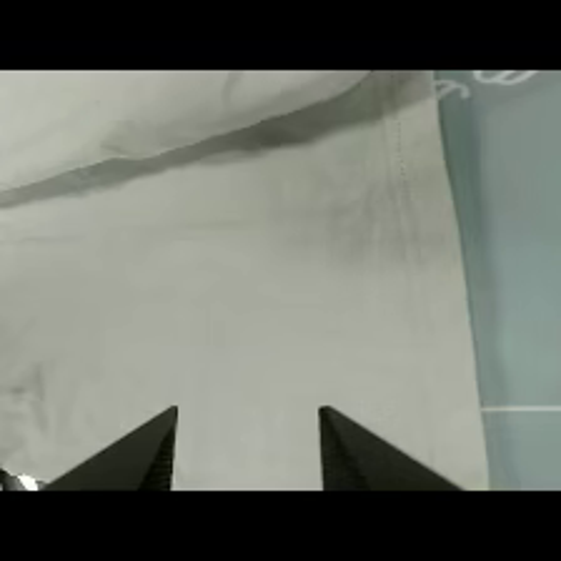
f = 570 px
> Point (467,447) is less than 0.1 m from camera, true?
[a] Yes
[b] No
b
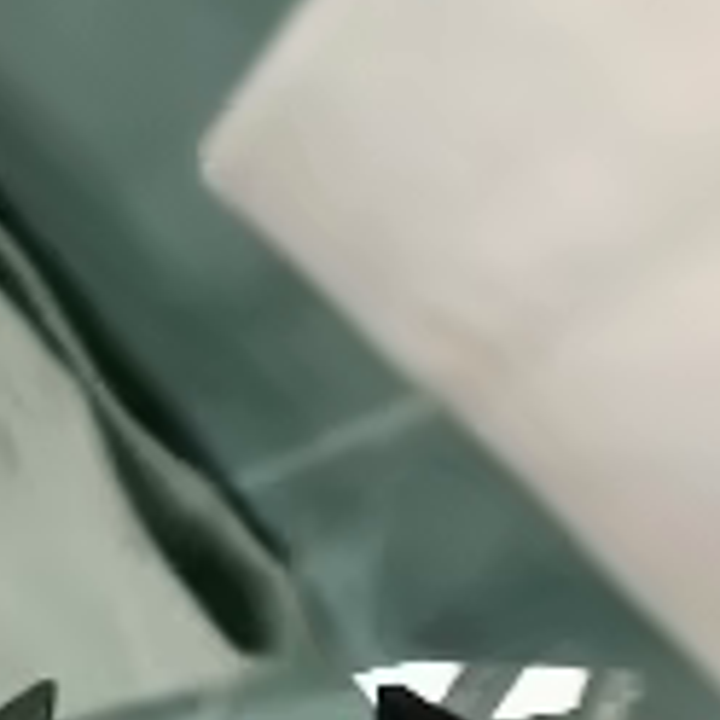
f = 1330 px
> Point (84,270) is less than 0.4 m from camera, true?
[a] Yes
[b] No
a
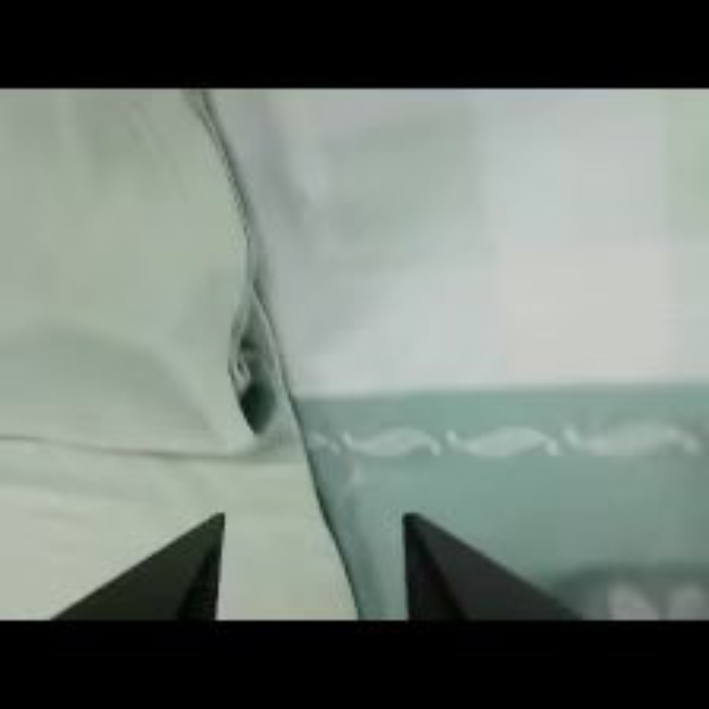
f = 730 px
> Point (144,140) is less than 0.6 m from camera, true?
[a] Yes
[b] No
a
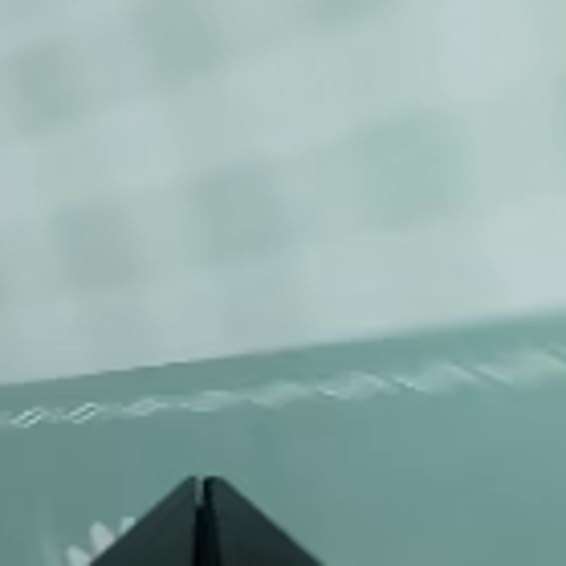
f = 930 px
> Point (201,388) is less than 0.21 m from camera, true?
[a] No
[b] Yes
a
